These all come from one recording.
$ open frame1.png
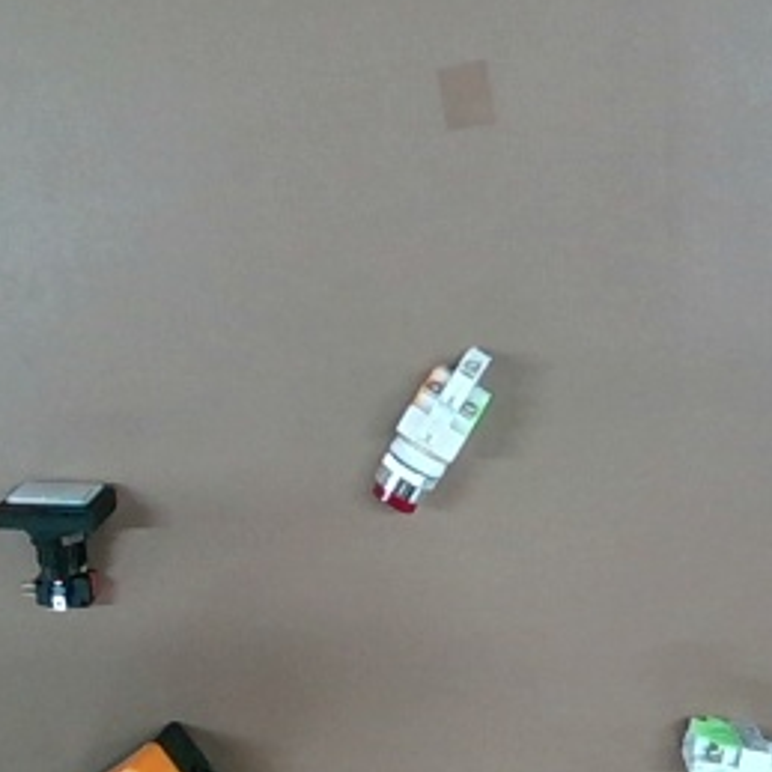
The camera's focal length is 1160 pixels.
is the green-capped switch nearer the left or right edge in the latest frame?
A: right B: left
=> A
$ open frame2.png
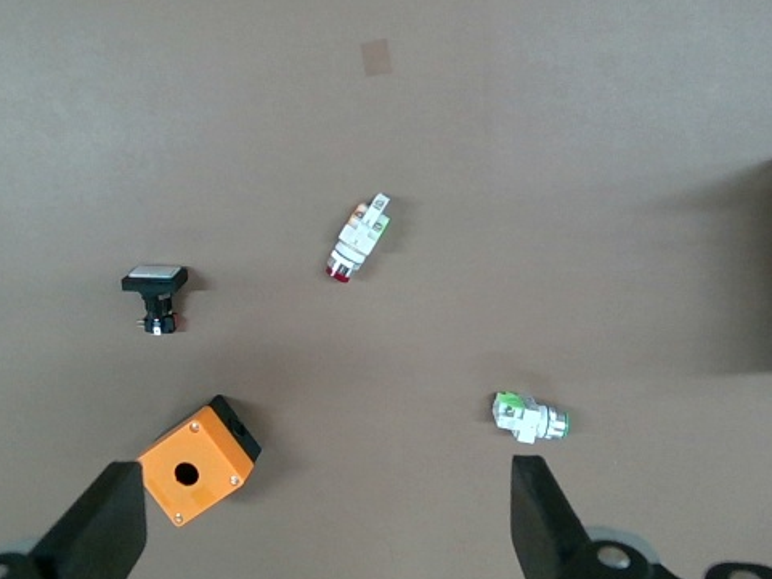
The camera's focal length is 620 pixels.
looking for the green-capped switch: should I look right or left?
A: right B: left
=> A
